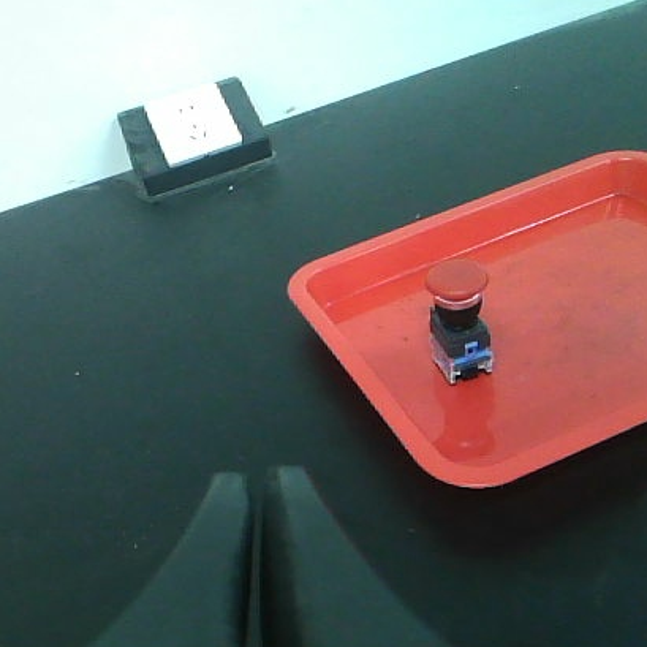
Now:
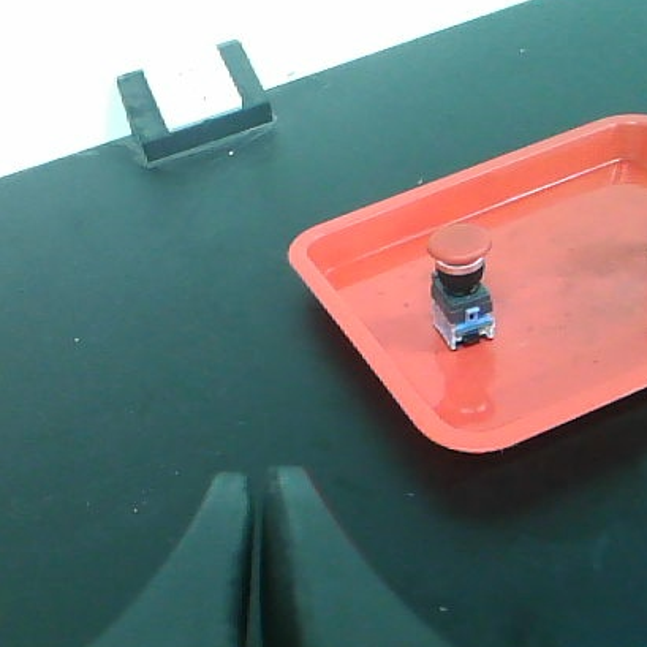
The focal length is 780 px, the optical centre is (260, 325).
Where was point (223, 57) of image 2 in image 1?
[223, 95]
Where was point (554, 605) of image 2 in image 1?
[556, 643]
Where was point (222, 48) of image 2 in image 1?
[221, 85]
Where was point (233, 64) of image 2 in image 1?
[233, 101]
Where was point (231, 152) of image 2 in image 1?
[231, 187]
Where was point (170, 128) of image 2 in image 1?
[170, 164]
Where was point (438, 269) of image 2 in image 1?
[437, 304]
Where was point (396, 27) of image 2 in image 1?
[392, 65]
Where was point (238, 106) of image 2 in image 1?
[237, 142]
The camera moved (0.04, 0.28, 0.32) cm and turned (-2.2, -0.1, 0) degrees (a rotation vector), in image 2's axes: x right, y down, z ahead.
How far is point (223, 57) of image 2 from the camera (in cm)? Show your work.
In image 1: (223, 95)
Lens distortion: small
Corrected for the turn = (223, 95) rotated by (2.2, 0.1, 0) degrees = (224, 62)
Parallax in y = 62 − 57 = 5 px, too small to triangulate
Depth ≈ 86.1 cm
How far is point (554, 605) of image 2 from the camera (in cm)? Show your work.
In image 1: (556, 643)
Lens distortion: small
Corrected for the turn = (556, 643) rotated by (2.2, 0.1, 0) degrees = (553, 609)
Parallax in y = 609 − 605 = 4 px, too small to triangulate
Depth ≈ 37.3 cm
